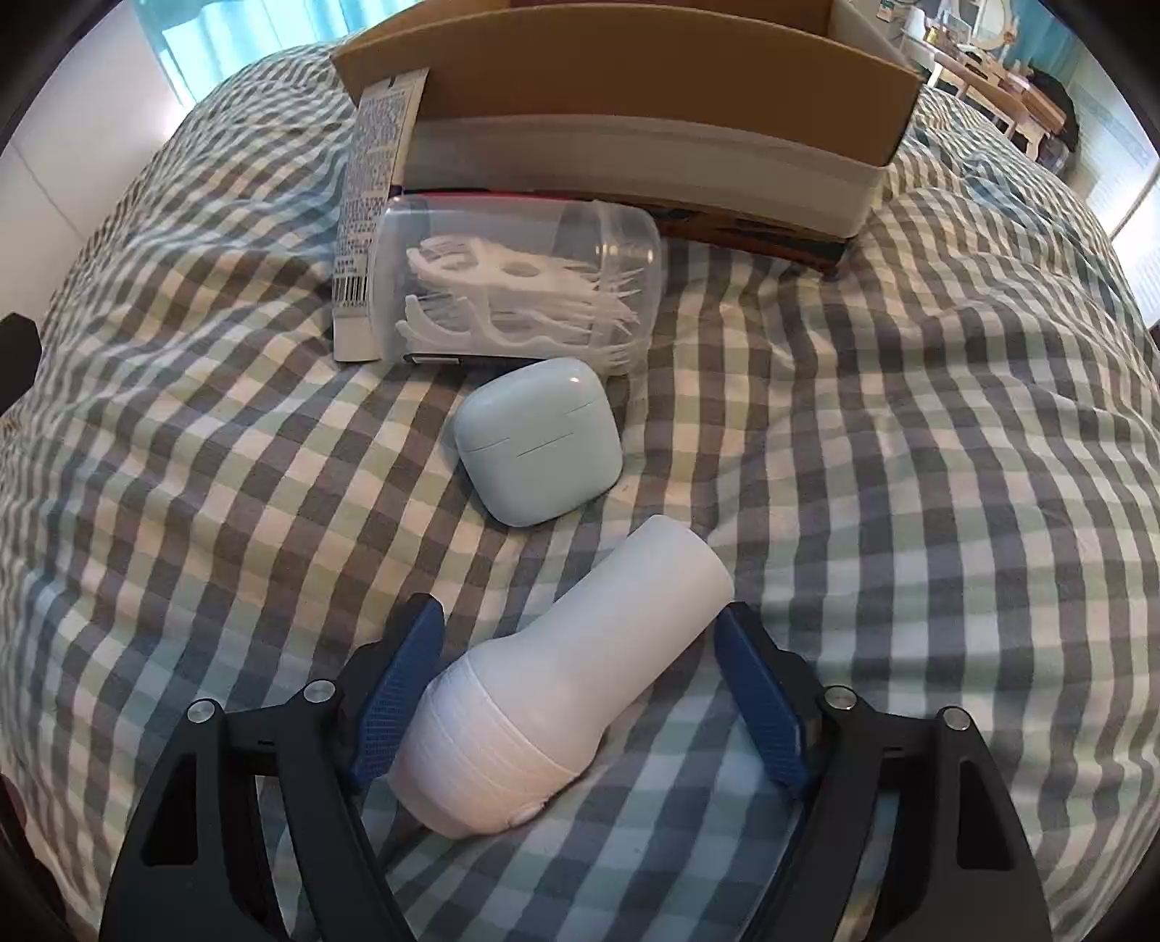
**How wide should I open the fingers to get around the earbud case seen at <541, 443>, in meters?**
0.050 meters

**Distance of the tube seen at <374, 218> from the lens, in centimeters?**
12.2 centimeters

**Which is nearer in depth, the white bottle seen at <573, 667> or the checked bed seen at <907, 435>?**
The white bottle

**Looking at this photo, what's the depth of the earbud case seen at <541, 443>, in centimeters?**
13.7 centimeters

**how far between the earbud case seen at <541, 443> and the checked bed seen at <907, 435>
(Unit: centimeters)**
11.7 centimeters

